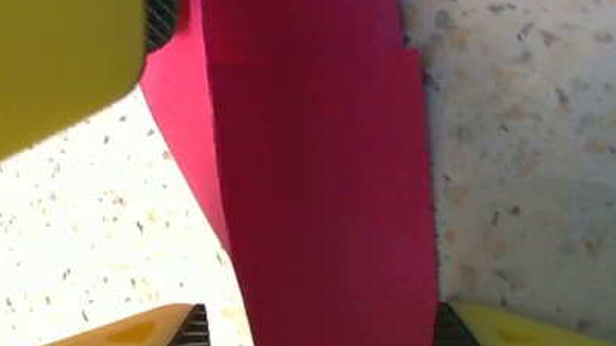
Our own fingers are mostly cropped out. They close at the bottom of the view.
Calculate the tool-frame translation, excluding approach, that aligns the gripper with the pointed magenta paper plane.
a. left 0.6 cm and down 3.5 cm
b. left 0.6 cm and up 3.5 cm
b. left 0.6 cm and up 3.5 cm
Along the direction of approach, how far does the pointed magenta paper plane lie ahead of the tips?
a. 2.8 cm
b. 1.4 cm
b. 1.4 cm
